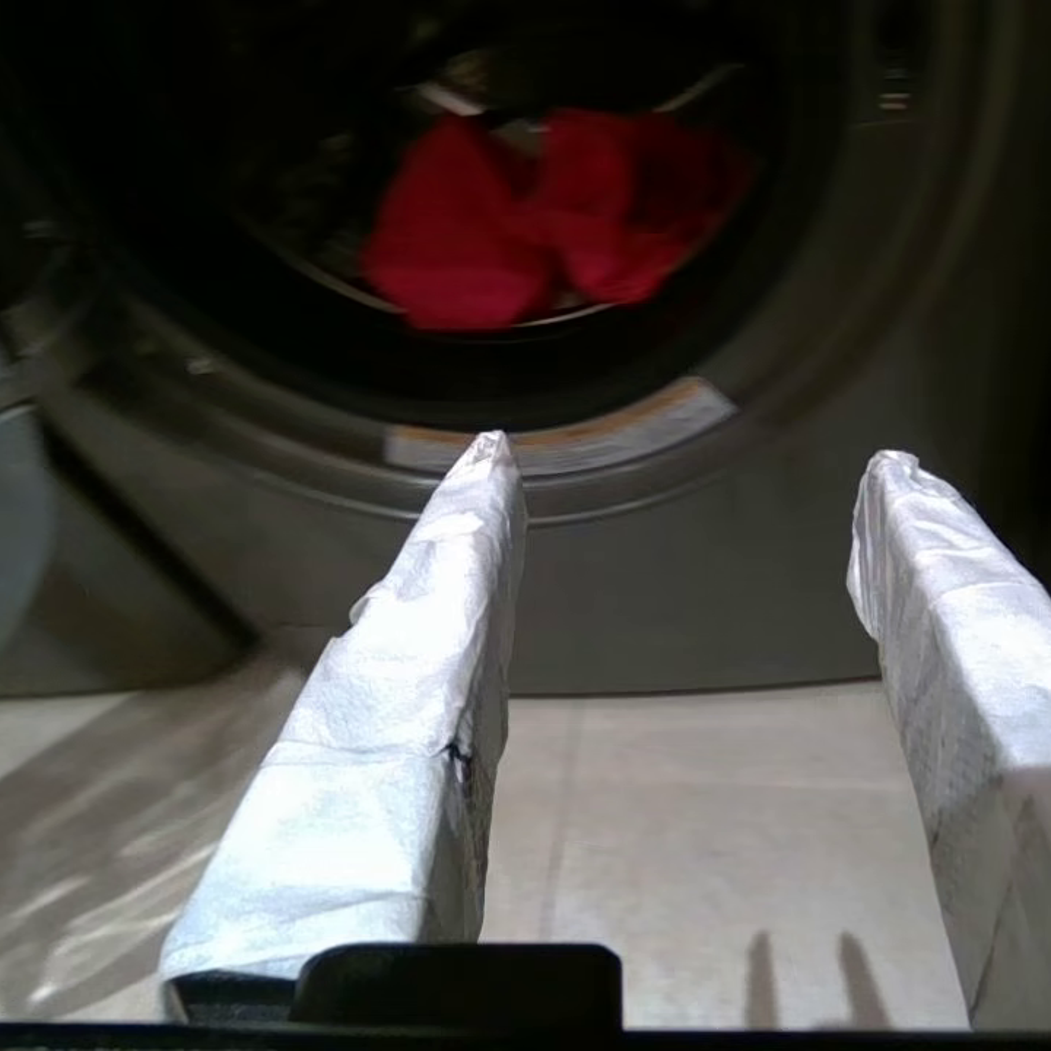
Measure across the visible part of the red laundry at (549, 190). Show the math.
Real size ~ 11.7 cm
Endpoints: (546, 115), (555, 299)
Size in the image = sqrt((555 - 546)**2 + (299 - 115)**2) = 184 px
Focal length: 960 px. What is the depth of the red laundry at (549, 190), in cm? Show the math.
Distance from the camera = focal length * real size / size in the image = 960 * 11.7 / 184 = 61.0 cm
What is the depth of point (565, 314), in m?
0.66
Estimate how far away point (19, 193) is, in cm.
51.8
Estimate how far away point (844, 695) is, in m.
0.83
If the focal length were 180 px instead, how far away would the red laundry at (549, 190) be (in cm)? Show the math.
Distance from the camera = focal length * real size / size in the image = 180 * 11.7 / 184 = 11.4 cm
